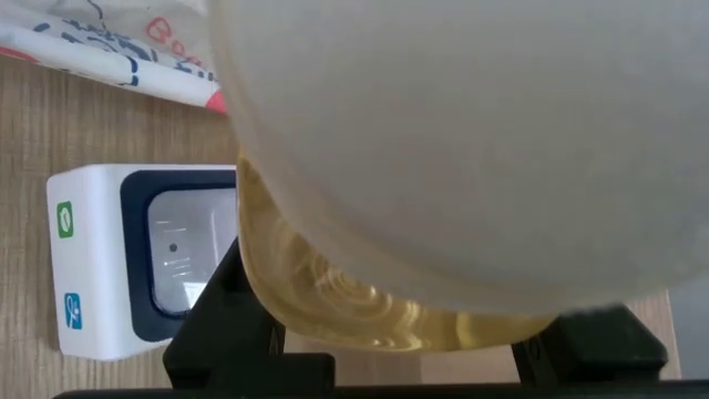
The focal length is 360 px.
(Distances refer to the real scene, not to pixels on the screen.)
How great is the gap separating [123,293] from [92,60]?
10.4 centimetres

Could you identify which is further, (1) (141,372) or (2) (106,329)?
(1) (141,372)

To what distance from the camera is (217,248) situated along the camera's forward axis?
206 millimetres

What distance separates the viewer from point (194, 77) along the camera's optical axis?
17.6 centimetres

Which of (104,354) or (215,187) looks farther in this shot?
(215,187)

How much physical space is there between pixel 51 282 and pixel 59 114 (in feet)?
0.306

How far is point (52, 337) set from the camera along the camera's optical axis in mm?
190

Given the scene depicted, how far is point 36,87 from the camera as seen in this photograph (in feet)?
0.643

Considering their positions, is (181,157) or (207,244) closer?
(207,244)

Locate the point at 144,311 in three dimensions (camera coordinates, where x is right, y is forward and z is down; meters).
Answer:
(-0.101, 0.174, 0.055)

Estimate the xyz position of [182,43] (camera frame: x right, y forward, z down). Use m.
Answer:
(-0.125, 0.262, -0.114)

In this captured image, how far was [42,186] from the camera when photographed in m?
0.193

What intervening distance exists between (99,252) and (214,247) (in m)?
0.055

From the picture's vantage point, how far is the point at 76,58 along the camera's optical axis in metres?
0.145

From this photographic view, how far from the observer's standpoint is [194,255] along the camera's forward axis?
19.5 cm

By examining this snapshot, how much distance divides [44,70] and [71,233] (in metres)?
0.098

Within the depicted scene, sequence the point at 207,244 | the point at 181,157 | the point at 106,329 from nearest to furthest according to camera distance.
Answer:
1. the point at 106,329
2. the point at 207,244
3. the point at 181,157

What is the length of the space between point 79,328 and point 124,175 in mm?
78

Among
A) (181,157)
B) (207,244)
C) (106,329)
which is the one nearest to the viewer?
(106,329)

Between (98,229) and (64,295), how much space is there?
45 mm

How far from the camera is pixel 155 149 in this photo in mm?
243

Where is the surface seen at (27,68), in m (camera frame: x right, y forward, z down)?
(-0.176, 0.194, -0.071)

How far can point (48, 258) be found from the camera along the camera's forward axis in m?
0.191
